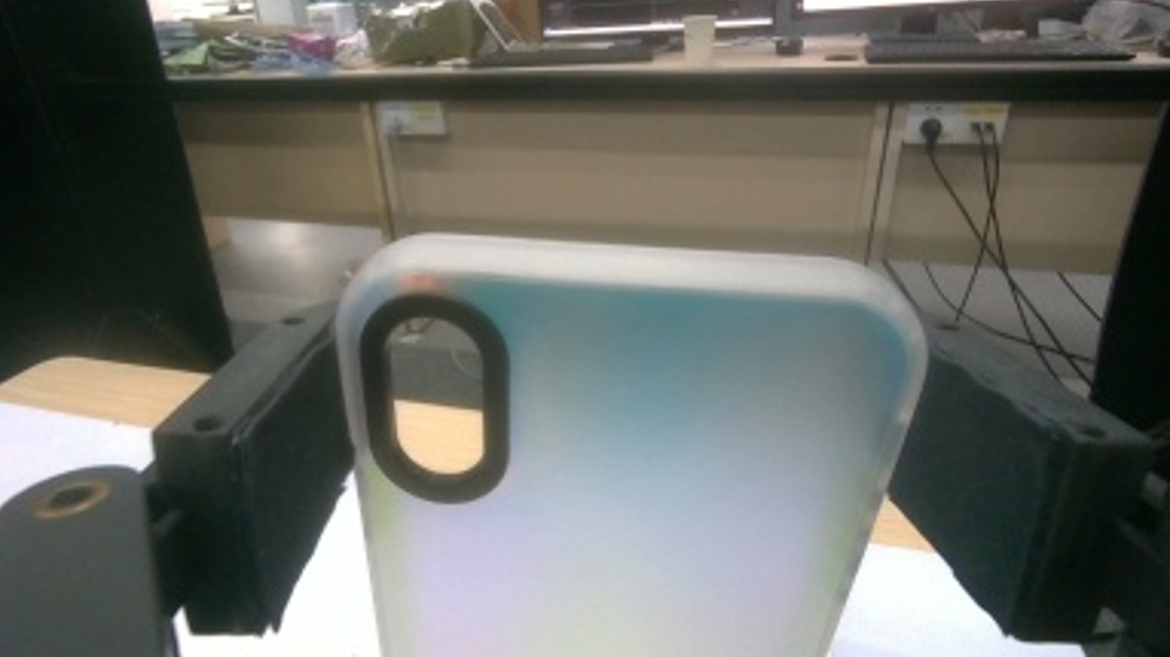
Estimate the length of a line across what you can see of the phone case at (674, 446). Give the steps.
Real size ≈ 6.3 cm
Endpoints: (352, 446), (902, 446)
Size in the image = 902 - 352 = 550 px
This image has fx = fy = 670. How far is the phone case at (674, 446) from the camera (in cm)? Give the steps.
Distance = focal length * real size / size in the image = 670 * 6.3 / 550 = 7.7 cm
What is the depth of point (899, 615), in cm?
31.6
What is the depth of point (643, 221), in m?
1.614
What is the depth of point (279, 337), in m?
0.081
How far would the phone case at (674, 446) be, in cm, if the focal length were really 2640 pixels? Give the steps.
Distance = focal length * real size / size in the image = 2640 * 6.3 / 550 = 30.2 cm
